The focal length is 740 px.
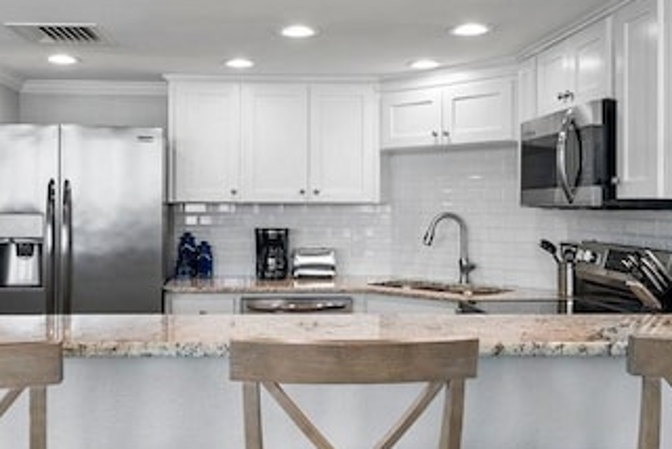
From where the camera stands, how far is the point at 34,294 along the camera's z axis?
12.0 ft

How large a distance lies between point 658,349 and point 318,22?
2062mm

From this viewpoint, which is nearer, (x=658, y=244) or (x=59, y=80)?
(x=658, y=244)

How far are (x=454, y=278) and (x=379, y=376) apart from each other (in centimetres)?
336

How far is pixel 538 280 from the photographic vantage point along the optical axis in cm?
423

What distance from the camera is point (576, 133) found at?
298 cm

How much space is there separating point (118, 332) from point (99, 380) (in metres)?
0.18

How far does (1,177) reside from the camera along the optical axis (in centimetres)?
364

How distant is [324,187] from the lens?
4.46 m

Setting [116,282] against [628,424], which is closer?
[628,424]

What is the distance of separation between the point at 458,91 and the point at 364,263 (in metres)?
1.31

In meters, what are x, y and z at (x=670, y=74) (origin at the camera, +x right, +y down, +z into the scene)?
(1.08, -0.49, 2.46)

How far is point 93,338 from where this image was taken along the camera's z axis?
1658 millimetres

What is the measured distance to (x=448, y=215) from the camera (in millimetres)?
4574

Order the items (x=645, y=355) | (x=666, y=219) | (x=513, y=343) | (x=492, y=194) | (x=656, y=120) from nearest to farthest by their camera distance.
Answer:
1. (x=645, y=355)
2. (x=513, y=343)
3. (x=656, y=120)
4. (x=666, y=219)
5. (x=492, y=194)

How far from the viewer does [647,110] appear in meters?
2.57

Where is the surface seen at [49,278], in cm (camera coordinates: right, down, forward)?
(-145, 27, 363)

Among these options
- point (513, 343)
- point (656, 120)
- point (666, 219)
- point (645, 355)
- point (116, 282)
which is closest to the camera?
point (645, 355)

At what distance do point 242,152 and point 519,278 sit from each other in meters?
1.77

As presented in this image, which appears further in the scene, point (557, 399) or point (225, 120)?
point (225, 120)

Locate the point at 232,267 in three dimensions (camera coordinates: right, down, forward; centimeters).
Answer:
(-68, 28, 474)

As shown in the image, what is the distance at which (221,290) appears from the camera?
4.08 metres

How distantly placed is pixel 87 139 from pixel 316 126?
1.37 metres
